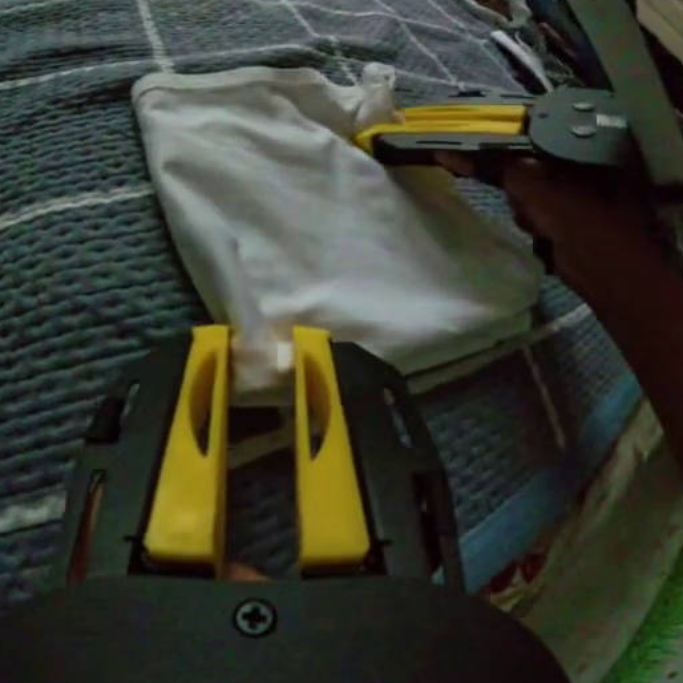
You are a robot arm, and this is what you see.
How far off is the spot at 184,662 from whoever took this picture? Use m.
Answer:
0.038 m
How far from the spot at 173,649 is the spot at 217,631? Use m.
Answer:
0.007 m
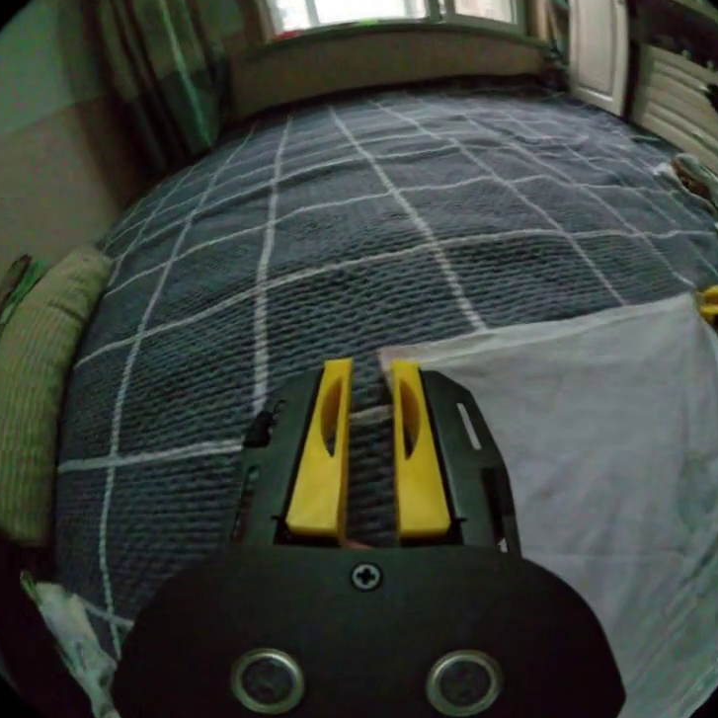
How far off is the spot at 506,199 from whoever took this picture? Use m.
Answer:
0.320 m
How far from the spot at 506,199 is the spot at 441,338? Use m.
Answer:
0.272 m
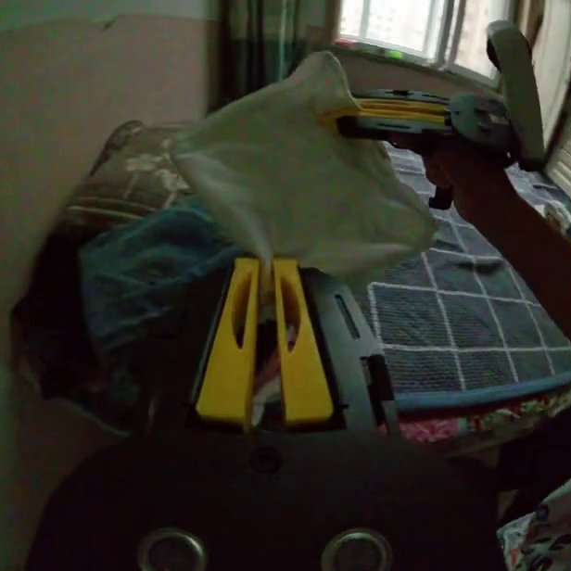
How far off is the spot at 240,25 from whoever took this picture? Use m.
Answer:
1.237 m
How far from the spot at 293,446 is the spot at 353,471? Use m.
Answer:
0.015 m
